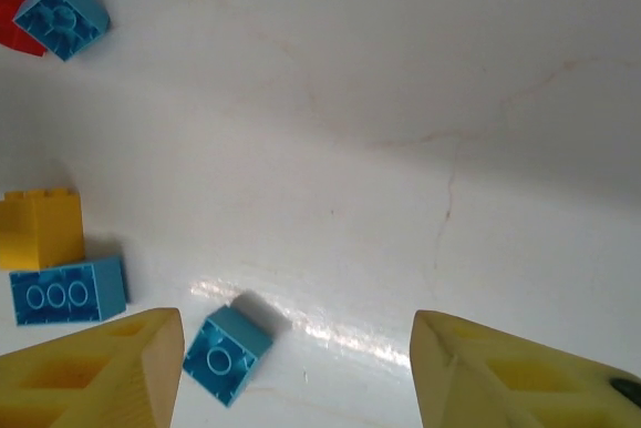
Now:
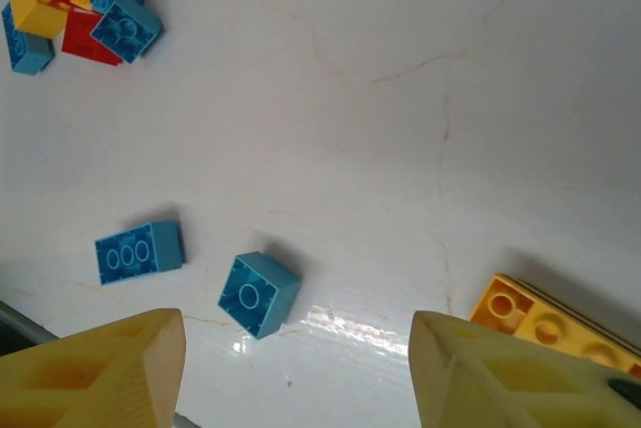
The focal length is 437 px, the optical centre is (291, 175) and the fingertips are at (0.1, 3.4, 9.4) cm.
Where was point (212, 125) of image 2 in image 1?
[173, 155]
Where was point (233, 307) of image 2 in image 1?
[199, 372]
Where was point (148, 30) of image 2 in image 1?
[91, 24]
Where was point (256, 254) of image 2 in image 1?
[224, 309]
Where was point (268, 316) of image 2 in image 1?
[242, 384]
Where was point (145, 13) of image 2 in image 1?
[87, 1]
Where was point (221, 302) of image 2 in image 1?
[186, 364]
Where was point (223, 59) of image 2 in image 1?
[191, 79]
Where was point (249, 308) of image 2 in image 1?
[219, 374]
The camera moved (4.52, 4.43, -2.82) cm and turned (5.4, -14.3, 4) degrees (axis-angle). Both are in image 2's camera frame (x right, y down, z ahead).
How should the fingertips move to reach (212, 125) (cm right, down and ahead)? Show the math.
Match in image 1: (173, 155)
Lens distortion: small
Corrected for the turn = (173, 155) rotated by (-5.4, 14.3, -4) degrees = (285, 201)
Shift in y = 201 − 125 = 76 px
Pixels from centre = 201 − 175 = 26 px
Depth = (focal length × move down − pixels from centre × move ahead) ÷ shift = (437 × 4.43 − 26 × (-2.82)) ÷ 76 = (1935.91 − (-73.32)) ÷ 76 = 2009.23 ÷ 76 = 26.4 cm
Right of the camera = (x − centre x) × depth ÷ focal length = (212 − 291) × 26.4 ÷ 437 = -4.8 cm
Down from the camera = (y − centre y) × depth ÷ focal length = (125 − 175) × 26.4 ÷ 437 = -3.0 cm
Offset = (right, down, depth) − fingertips = (-4.8, -3.0, 26.4) − (0.1, 3.4, 9.4) = (-4.9, -6.4, 17.0) cm
Between the fingers? no
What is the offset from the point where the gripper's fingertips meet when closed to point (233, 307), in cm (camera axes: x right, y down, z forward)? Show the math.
Match in image 1: (199, 372)
Lens distortion: small
Corrected for the turn = (199, 372) rotated by (-5.4, 14.3, -4) degrees = (323, 422)
Shift in y = 422 − 307 = 115 px
Pixels from centre = 422 − 175 = 247 px
Depth = (focal length × move down − pixels from centre × move ahead) ÷ shift = (437 × 4.43 − 247 × (-2.82)) ÷ 115 = (1935.91 − (-696.54)) ÷ 115 = 2632.45 ÷ 115 = 22.9 cm
Right of the camera = (x − centre x) × depth ÷ focal length = (233 − 291) × 22.9 ÷ 437 = -3.0 cm
Down from the camera = (y − centre y) × depth ÷ focal length = (307 − 175) × 22.9 ÷ 437 = 6.9 cm
Offset = (right, down, depth) − fingertips = (-3.0, 6.9, 22.9) − (0.1, 3.4, 9.4) = (-3.1, 3.5, 13.5) cm
Between the fingers? no
